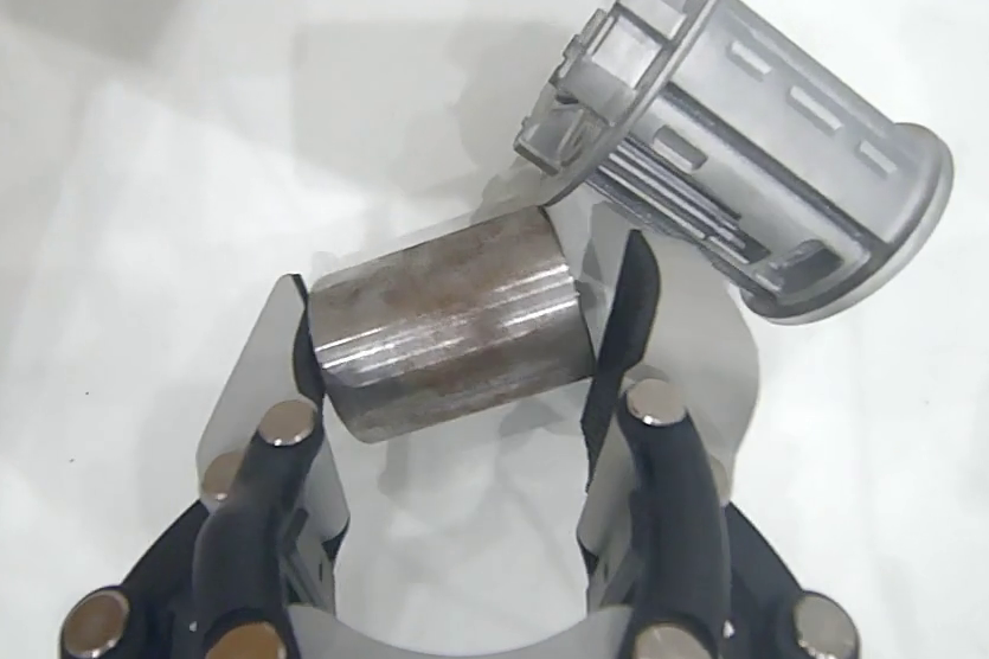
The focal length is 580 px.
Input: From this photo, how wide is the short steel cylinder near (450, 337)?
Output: 2 inches
